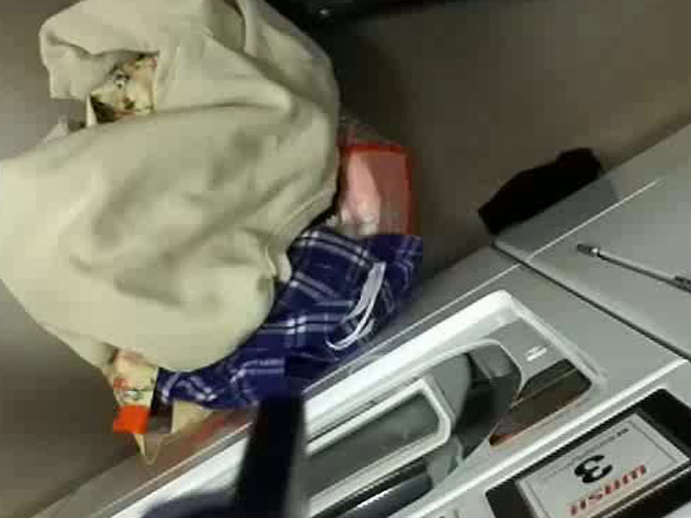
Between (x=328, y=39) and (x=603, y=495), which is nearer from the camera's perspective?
(x=603, y=495)

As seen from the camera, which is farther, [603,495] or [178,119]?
[178,119]

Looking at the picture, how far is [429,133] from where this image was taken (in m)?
1.467

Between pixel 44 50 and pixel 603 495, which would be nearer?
pixel 603 495

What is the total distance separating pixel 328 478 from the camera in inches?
43.50

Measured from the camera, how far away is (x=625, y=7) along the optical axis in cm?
144.7

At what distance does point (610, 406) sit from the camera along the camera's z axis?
590 millimetres

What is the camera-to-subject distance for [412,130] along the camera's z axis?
57.74 inches

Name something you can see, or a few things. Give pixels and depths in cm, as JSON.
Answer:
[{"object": "blue plaid cloth", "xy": [314, 312], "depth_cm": 120.6}, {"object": "pale cloth", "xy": [172, 199], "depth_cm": 115.0}]

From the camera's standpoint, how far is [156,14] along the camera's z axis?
1.296 meters

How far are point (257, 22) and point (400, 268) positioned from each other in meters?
0.355

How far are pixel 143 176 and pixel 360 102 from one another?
16.74 inches

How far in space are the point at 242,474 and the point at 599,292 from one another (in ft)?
2.431

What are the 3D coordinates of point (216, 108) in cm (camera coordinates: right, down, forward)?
(-14.9, -17.4, 119.6)

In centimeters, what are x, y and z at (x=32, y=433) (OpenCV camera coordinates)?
(-46.2, 25.9, 150.9)

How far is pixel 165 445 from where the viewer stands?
1.199 metres

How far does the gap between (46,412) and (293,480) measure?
145.4 cm

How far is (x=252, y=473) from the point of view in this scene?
131 millimetres
